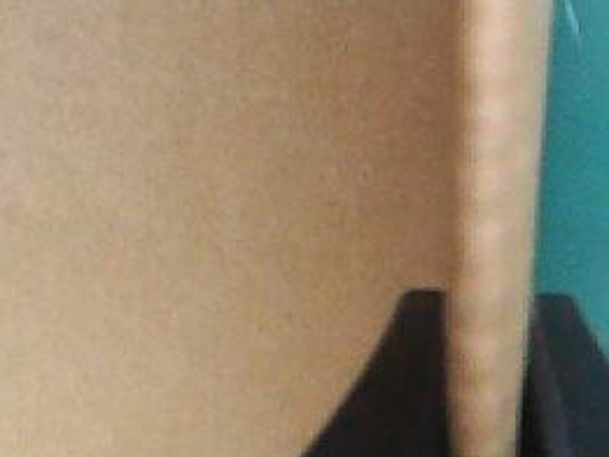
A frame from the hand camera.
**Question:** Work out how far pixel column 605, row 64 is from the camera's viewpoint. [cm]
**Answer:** 18.6

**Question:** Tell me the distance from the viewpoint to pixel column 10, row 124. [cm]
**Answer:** 20.2

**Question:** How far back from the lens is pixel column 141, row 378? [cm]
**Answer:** 21.6

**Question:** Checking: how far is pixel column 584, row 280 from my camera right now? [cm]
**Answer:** 19.8

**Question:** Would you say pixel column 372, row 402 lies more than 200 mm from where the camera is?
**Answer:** No

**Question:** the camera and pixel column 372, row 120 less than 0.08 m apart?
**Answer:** No

